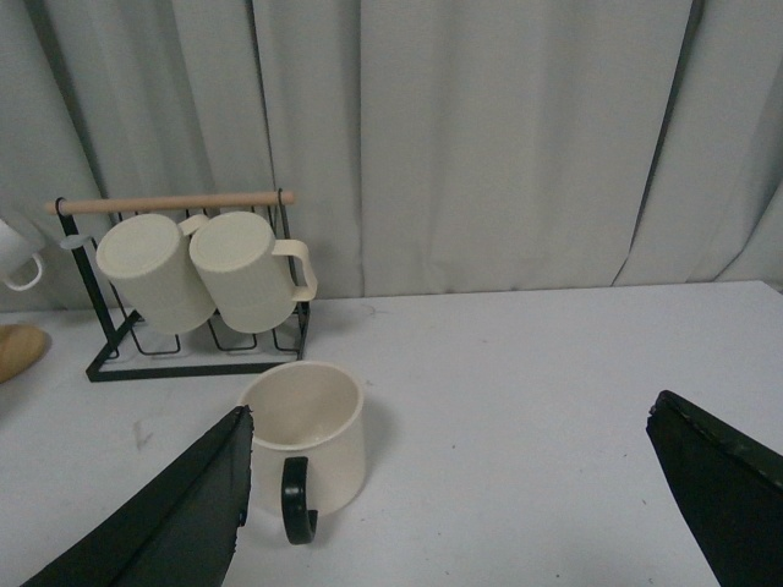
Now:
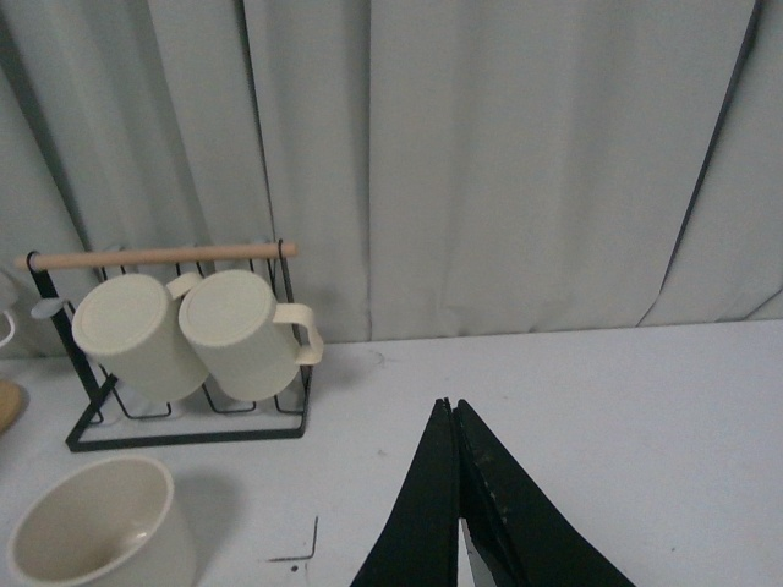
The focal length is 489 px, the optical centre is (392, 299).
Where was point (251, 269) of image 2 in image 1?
[253, 212]
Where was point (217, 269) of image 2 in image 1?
[222, 213]
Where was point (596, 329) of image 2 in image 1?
[573, 288]
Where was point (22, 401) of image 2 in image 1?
[45, 343]
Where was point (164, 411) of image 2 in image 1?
[174, 348]
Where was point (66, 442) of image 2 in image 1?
[86, 372]
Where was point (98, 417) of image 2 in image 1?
[115, 353]
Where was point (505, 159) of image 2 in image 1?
[483, 121]
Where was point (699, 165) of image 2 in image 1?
[658, 127]
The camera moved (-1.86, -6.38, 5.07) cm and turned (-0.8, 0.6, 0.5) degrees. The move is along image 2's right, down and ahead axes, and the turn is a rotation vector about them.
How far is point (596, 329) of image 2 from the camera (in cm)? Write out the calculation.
Same point in image 1: (573, 288)
Lens distortion: small
Without the rotation = (573, 288) rotated by (0.8, -0.6, -0.5) degrees = (567, 280)
Parallax in y = 280 - 329 = -49 px
Pixels from centre = 280 - 299 = -19 px
Depth = (focal length * move down - pixels from centre * move ahead) / parallax = (489 * (-6.38) - (-19) * 5.07) / (-49) = (-3119.82 - (-96.33)) / (-49) = -3023.49 / (-49) = 61.7 cm
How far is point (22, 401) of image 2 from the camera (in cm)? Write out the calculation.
Same point in image 1: (45, 343)
Lens distortion: small
Without the rotation = (45, 343) rotated by (0.8, -0.6, -0.5) degrees = (38, 339)
Parallax in y = 339 - 401 = -62 px
Pixels from centre = 339 - 299 = 40 px
Depth = (focal length * move down - pixels from centre * move ahead) / parallax = (489 * (-6.38) - 40 * 5.07) / (-62) = (-3119.82 - 202.8) / (-62) = -3322.62 / (-62) = 53.6 cm
